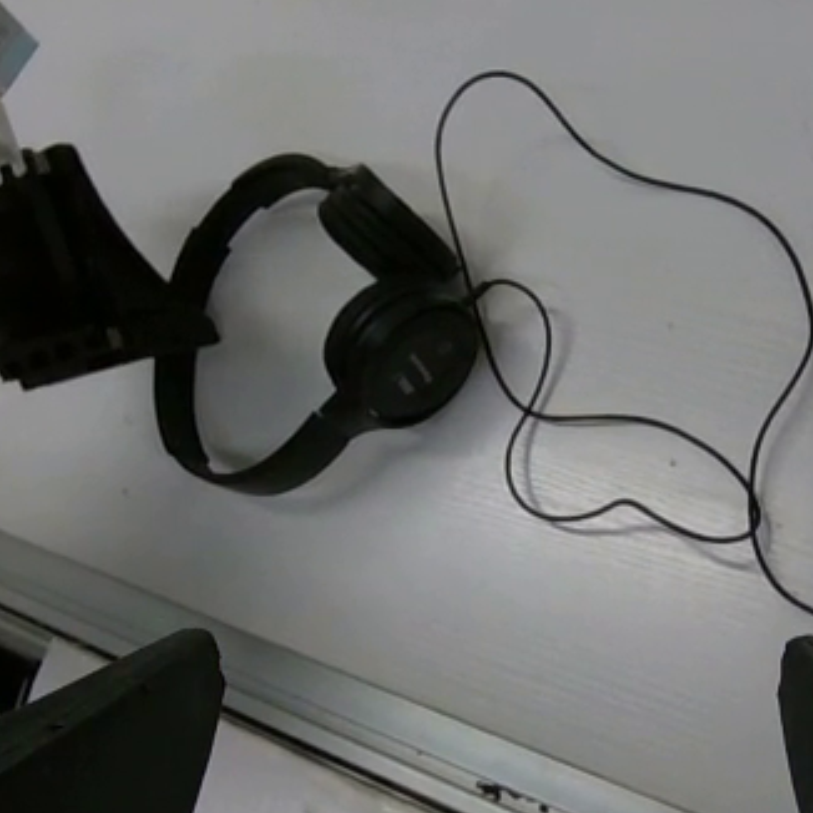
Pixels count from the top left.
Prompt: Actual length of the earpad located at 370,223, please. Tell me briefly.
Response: About 0.059 m, I think.

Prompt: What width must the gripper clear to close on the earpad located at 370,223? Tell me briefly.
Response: It measures about 0.032 m.

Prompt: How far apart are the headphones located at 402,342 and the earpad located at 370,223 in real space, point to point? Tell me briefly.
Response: 0.057 m

